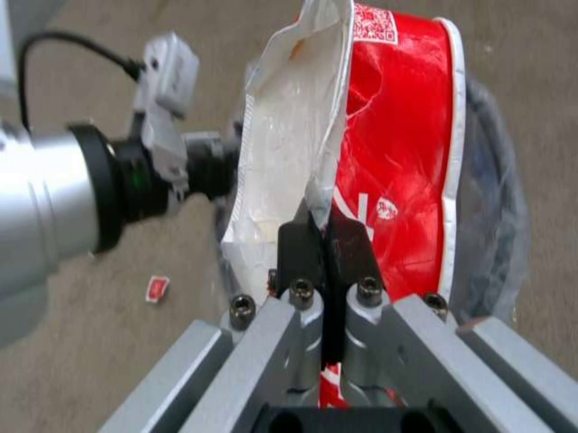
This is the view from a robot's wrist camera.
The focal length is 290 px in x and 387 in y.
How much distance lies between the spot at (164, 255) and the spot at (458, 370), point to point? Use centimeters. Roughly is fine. roughly 74cm
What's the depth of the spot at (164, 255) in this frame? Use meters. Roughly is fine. roughly 0.71m
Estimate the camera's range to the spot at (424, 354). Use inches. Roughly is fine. roughly 3in
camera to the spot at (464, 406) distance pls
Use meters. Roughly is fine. roughly 0.06m
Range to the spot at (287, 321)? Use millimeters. roughly 78mm
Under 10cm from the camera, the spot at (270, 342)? yep
